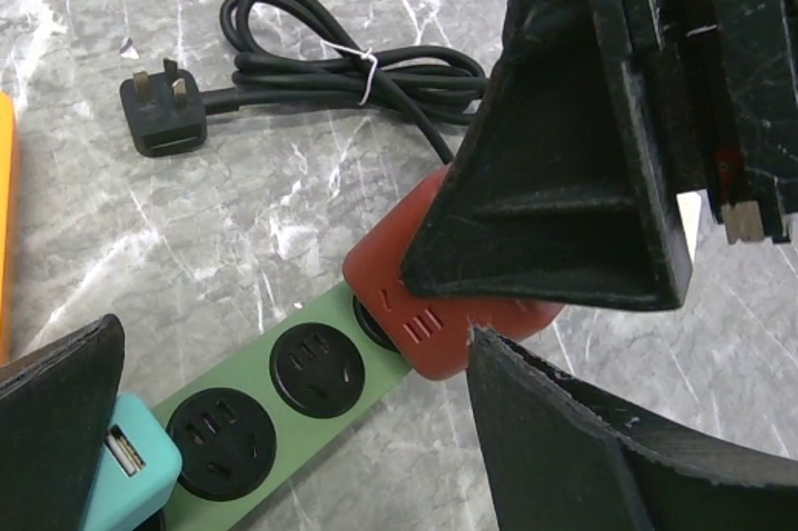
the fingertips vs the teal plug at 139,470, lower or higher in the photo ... higher
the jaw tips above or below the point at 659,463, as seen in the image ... above
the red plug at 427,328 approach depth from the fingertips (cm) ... 3.1
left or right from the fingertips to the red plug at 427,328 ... right
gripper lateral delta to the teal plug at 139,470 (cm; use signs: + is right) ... -3.5
